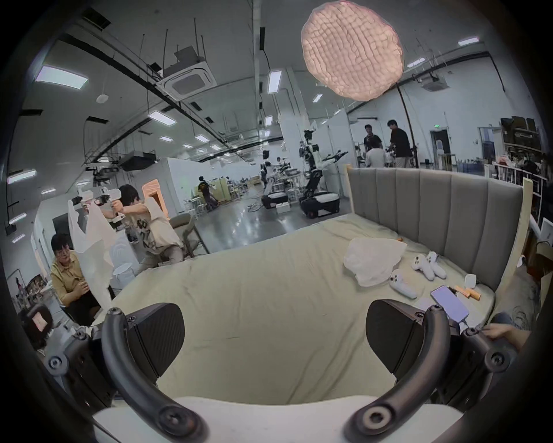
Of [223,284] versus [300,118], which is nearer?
[223,284]

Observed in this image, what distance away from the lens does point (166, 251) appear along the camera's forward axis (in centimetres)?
136.3

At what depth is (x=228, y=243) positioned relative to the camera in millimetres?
2799

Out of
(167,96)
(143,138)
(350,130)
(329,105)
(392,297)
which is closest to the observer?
(392,297)

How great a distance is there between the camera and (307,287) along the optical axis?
61.4 centimetres

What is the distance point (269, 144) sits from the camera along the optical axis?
7.103 meters

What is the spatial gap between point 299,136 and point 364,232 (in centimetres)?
569.3

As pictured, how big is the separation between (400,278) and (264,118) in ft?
25.646

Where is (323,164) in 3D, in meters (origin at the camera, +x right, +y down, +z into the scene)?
(0.775, -0.958, 2.552)

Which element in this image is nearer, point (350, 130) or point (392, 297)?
point (392, 297)

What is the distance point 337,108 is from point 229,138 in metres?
5.580

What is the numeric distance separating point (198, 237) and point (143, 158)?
6.228 meters

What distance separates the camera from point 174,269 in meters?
1.041

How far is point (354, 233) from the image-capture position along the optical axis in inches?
35.89

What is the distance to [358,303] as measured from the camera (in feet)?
1.516

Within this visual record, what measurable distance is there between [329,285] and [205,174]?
766.6 centimetres

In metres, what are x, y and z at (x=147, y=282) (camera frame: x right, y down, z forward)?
(-0.967, 0.449, 0.916)

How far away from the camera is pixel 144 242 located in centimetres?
128.3

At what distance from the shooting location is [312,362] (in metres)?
0.318

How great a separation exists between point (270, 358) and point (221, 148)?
27.330ft

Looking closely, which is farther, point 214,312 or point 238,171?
point 238,171

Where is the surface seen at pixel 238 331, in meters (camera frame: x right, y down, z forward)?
(-0.132, 0.374, 0.472)

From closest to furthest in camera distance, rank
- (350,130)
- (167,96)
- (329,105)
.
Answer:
(350,130)
(167,96)
(329,105)
